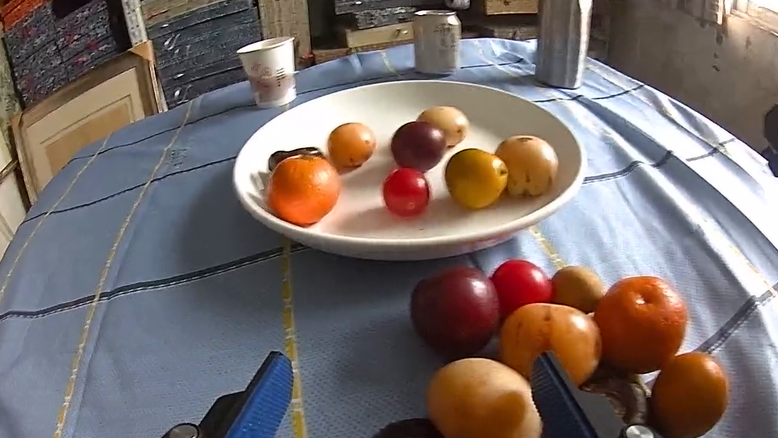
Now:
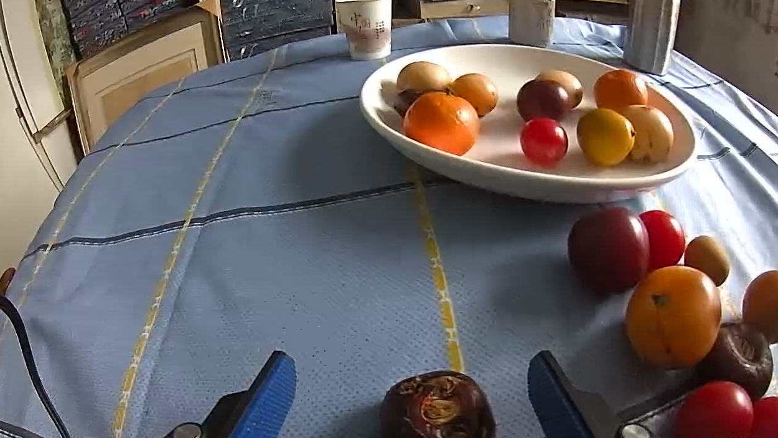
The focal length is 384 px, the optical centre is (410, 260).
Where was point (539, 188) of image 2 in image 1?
[382, 252]
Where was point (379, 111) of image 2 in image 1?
[257, 175]
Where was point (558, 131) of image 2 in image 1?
[419, 182]
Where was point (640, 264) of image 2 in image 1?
[488, 324]
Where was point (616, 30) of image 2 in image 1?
[532, 45]
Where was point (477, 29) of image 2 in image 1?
[386, 61]
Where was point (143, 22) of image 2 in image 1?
[82, 68]
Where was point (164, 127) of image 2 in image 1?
[86, 192]
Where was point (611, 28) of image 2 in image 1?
[527, 44]
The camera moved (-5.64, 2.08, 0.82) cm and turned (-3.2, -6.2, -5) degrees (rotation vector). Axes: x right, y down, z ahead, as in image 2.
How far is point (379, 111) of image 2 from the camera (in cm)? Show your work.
Same point in image 1: (257, 175)
Lens distortion: too large to triangulate
Depth by eye: about 25.3 cm
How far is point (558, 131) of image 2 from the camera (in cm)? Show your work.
Same point in image 1: (419, 182)
Lens distortion: too large to triangulate
Depth by eye: about 21.3 cm
